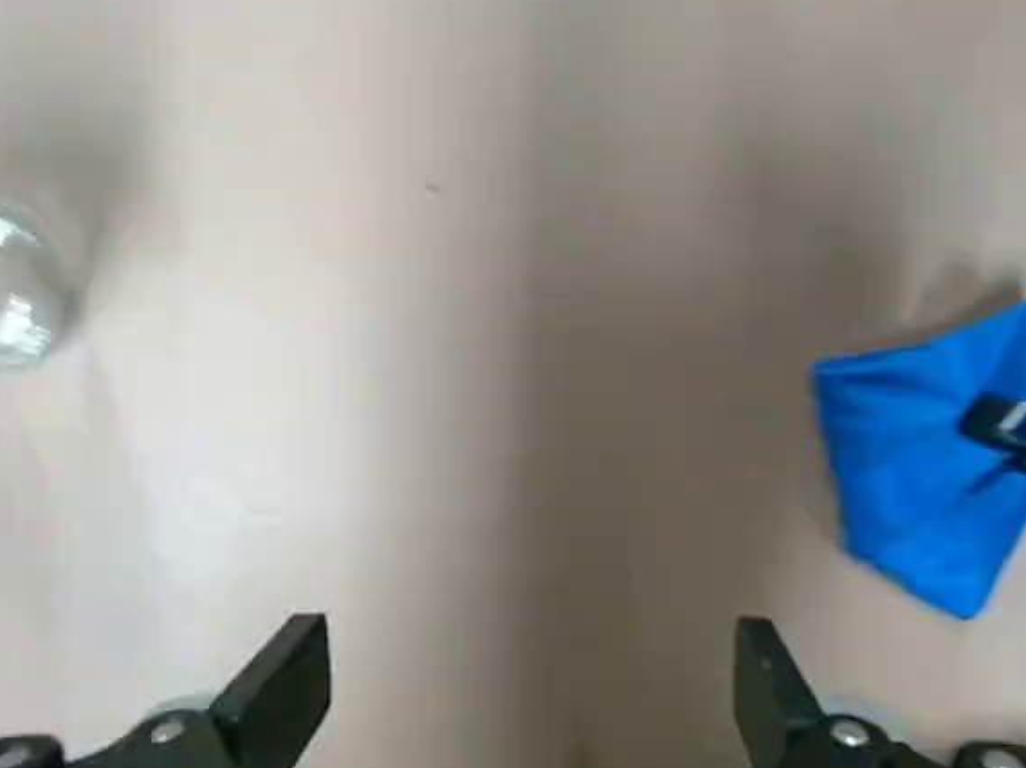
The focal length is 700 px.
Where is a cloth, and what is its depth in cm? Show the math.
Pixel: (936, 516)
Edge pixels: (854, 556), (1010, 309)
Size in pixels = √((1010 - 854)² + (556 - 309)²) = 292 px
True size ≈ 14.5 cm
Distance from the camera = focal length × true size / size in pixels = 700 × 14.5 / 292 = 34.8 cm
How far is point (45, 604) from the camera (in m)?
0.34
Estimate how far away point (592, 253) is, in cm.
33.4
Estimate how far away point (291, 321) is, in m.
0.33
